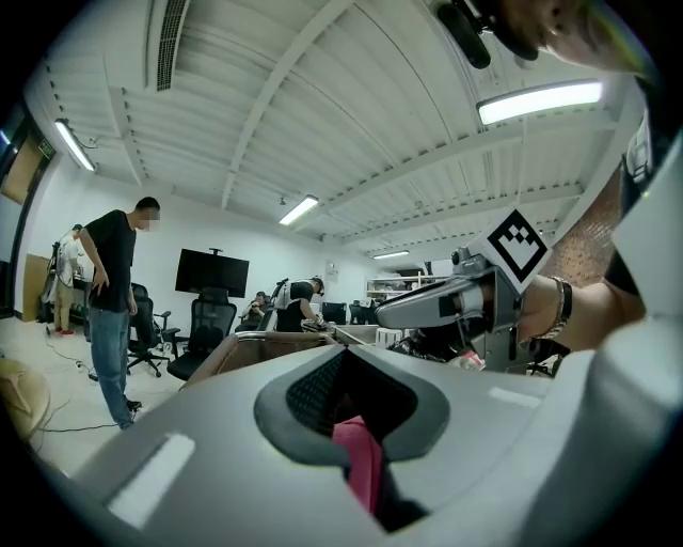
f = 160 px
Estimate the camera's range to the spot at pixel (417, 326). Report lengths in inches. 6.4 in.
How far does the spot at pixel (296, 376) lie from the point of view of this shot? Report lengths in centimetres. 6.6 cm.
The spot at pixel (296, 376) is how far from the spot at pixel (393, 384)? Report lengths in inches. 1.8 in.
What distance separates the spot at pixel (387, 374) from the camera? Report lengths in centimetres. 7.0 cm.
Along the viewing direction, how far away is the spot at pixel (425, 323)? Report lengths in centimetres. 16.0 cm.
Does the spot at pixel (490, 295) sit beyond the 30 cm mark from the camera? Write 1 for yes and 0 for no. 0
